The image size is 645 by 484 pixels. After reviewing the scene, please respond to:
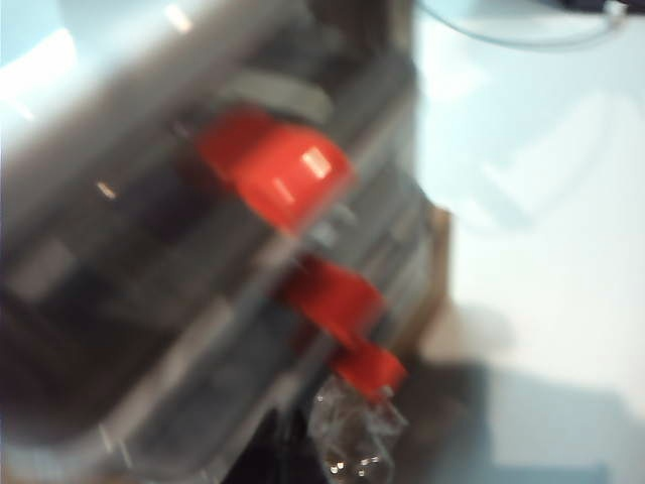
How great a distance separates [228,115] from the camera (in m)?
0.088

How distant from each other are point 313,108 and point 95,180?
52mm

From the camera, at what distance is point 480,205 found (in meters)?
0.335

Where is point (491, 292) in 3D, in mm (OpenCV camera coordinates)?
(102, 32, 293)

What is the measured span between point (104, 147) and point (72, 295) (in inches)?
1.05

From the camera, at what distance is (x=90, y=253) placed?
77mm

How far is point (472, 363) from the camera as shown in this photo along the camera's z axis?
0.271 m

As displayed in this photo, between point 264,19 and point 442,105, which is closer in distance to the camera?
point 264,19

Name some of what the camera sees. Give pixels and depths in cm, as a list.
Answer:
- drawer (182, 253): 9.2 cm

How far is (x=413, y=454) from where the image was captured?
0.249 m

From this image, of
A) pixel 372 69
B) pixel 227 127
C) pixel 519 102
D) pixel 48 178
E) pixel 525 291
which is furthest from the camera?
pixel 519 102

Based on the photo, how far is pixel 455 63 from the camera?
0.438m

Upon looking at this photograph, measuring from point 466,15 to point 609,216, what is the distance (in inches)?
11.08

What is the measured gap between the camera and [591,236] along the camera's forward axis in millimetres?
303

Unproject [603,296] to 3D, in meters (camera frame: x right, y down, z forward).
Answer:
(0.164, 0.032, 0.278)

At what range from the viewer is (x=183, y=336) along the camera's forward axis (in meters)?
0.094

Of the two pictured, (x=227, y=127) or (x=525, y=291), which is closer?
(x=227, y=127)

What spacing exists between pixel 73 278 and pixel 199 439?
0.219 feet
